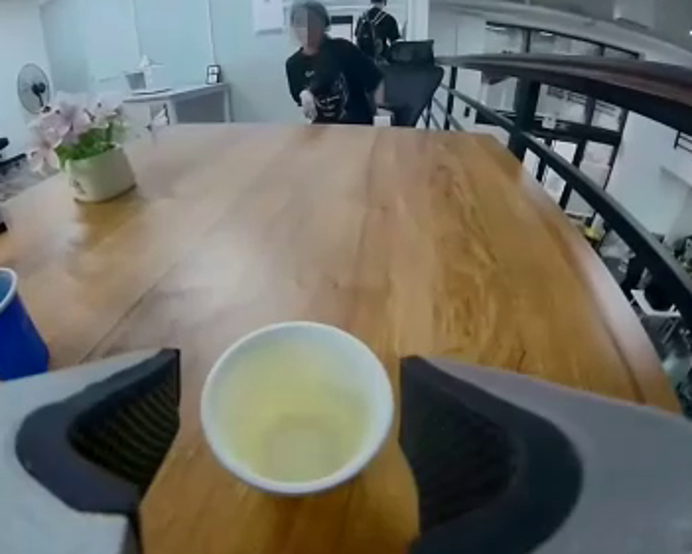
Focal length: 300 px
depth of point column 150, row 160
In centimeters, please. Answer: 53.4 cm
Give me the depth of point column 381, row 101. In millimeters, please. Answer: 1510 mm
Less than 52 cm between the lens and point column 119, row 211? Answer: Yes
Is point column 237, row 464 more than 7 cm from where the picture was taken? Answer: Yes
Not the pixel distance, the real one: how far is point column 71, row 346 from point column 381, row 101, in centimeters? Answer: 174.7 cm
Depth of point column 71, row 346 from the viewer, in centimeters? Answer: 19.3 cm
